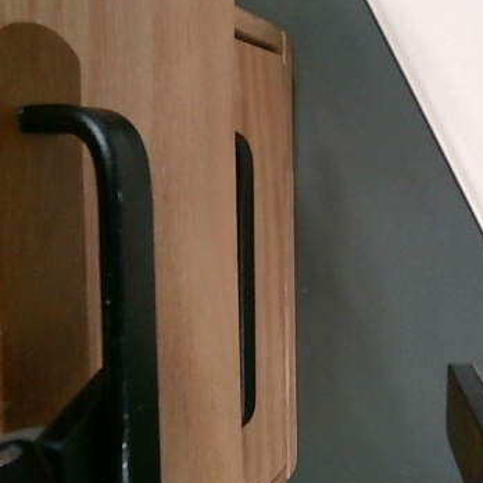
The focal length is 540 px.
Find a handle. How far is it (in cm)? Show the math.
Position in the image: (250, 308)
Edge pixels: (243, 136), (250, 419)
Size in the image = √((250 - 243)² + (419 - 136)²) = 283 px
Real size ≈ 15.7 cm
Distance = focal length × real size / size in the image = 540 × 15.7 / 283 = 30.0 cm
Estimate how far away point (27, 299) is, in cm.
14.4
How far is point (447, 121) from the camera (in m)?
0.366
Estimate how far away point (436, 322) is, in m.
0.380
